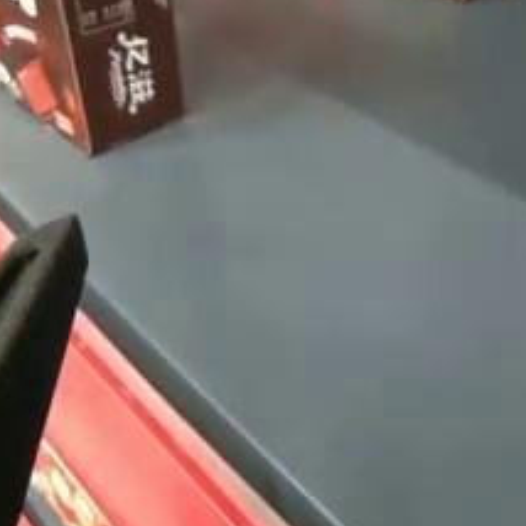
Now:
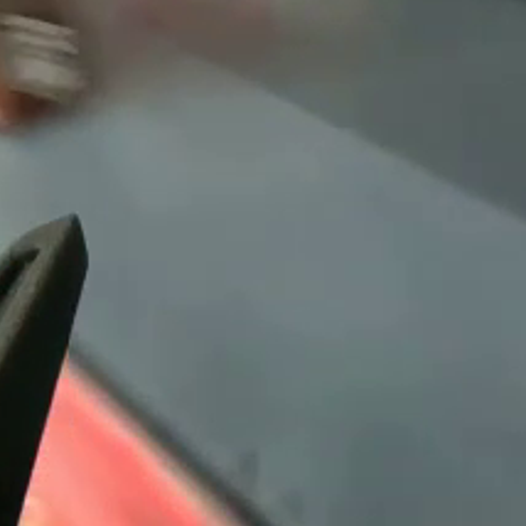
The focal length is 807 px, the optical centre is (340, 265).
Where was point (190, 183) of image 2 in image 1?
[265, 200]
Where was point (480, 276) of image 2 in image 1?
out of view
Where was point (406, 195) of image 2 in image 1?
[486, 218]
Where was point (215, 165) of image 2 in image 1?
[290, 182]
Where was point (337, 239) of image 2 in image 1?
[415, 263]
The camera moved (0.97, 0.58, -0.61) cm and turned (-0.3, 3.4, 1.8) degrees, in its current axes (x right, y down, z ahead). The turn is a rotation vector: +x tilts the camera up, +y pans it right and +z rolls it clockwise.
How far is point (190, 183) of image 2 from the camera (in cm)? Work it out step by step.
Same point in image 1: (265, 200)
Lens distortion: small
Without the rotation = (265, 200) rotated by (0.3, -3.4, -1.8) degrees = (214, 198)
Disparity in x = 214 - 190 = 24 px
Pixels from centre = 214 - 340 = -126 px
Depth = (focal length · move right - pixels from centre · move ahead) / disparity = (807 · 0.97 - (-126) · (-0.61)) / 24 = (782.79 - 76.86) / 24 = 705.93 / 24 = 29.4 cm
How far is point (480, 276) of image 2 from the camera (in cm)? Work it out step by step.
Same point in image 1: out of view, so can't triangulate
Estimated depth ≈ 26.0 cm
